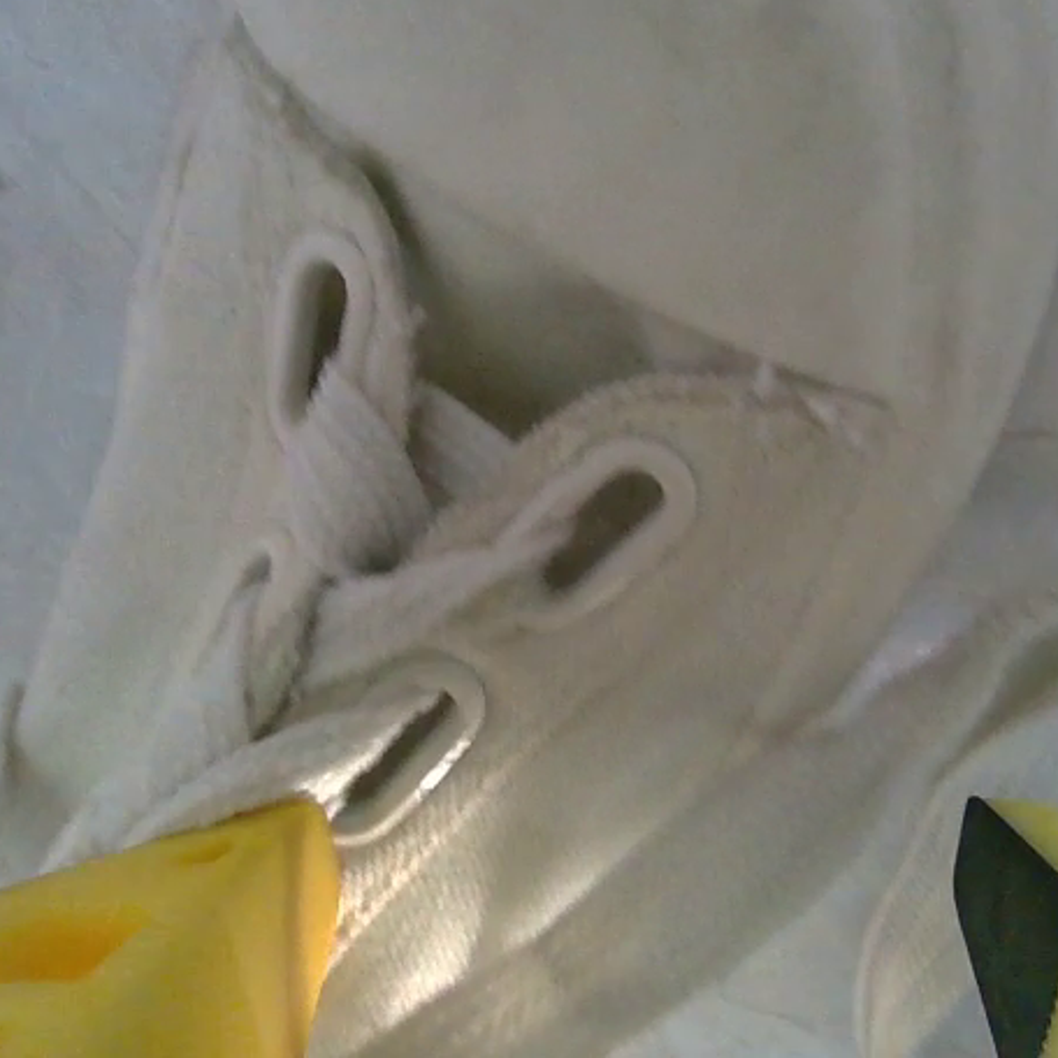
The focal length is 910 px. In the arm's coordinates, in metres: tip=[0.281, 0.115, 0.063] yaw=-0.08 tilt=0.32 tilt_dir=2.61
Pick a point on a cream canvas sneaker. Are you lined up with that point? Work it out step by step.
Cream canvas sneaker: at (667, 200)
Where the gripper would land: (726, 663)
Gap right in the image ≈ -0.010 m
Gap up in the image ≈ 0.062 m
Image right, in the arm's axes = (cos(yaw), sin(yaw)) = (cos(-0.08), sin(-0.08)) = (0.997, -0.080)
Image up, in the arm's axes = (-sin(yaw), cos(yaw)) = (0.080, 0.997)
Move = gap right · image right + gap up · image up = -0.010 · (0.997, -0.080) + 0.062 · (0.080, 0.997) = (-0.005, 0.063) m
Target = tip + move = (0.281, 0.115) + (-0.005, 0.063) = (0.276, 0.178) m
Distance to move = √((-0.005)² + 0.063²) = 0.063 m
Lined up (within 0.02 m)? 0.063 ≥ 0.02, so no
